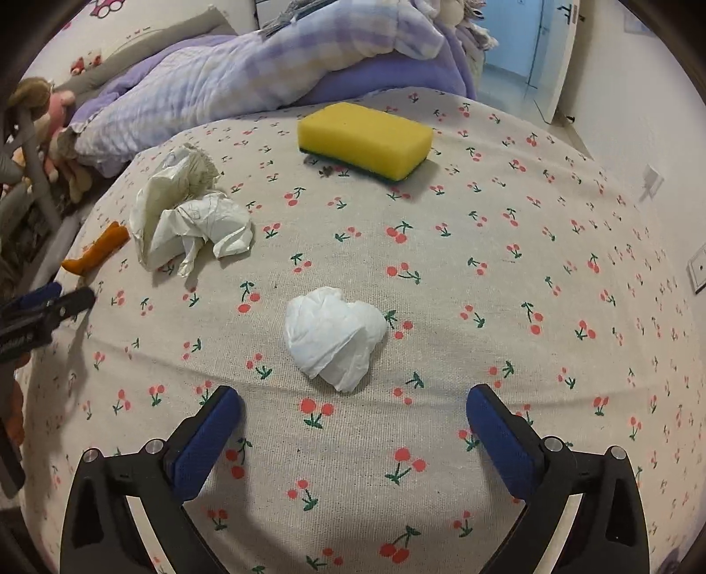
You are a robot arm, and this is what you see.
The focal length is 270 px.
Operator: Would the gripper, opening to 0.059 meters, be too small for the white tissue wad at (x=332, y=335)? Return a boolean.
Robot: False
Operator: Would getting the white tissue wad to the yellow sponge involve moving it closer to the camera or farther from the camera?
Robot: Farther
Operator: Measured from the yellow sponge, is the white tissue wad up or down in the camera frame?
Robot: Down
